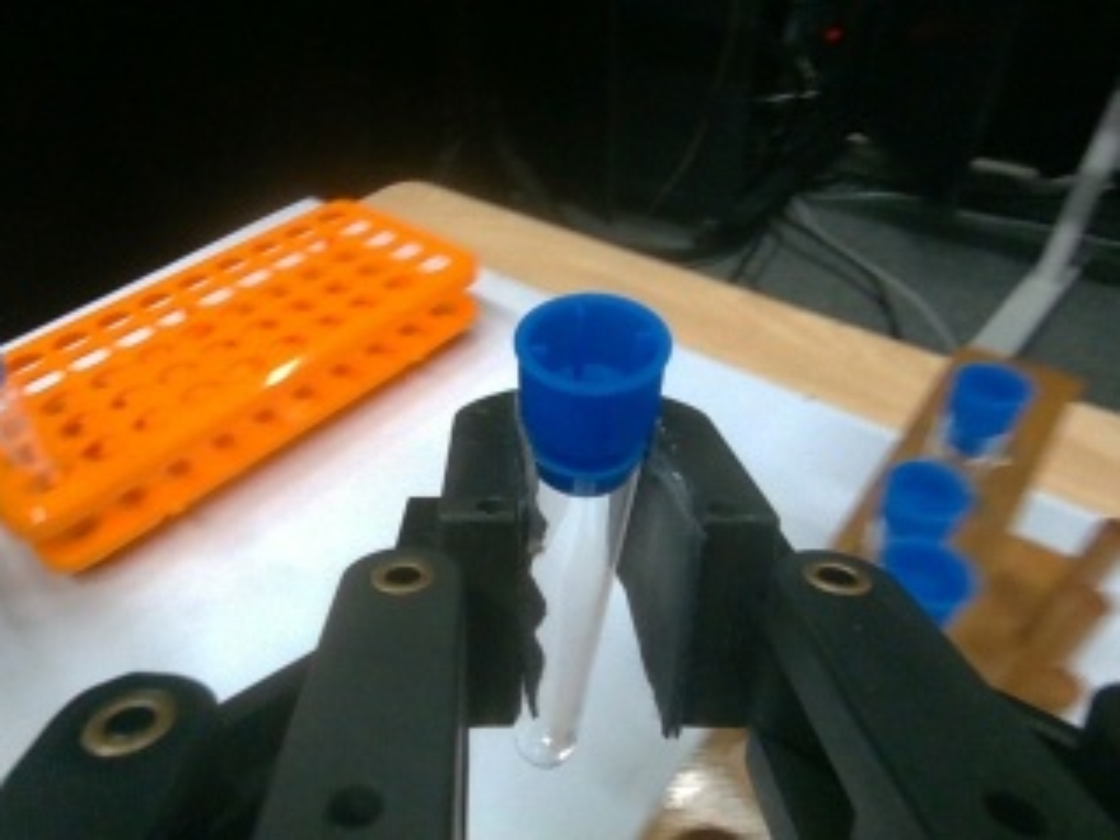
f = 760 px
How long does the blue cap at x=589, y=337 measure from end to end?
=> My estimate is 1.9 cm.
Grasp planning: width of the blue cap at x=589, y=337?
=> 1.3 cm or so.
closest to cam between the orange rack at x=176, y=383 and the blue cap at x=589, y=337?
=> I'd say the blue cap.
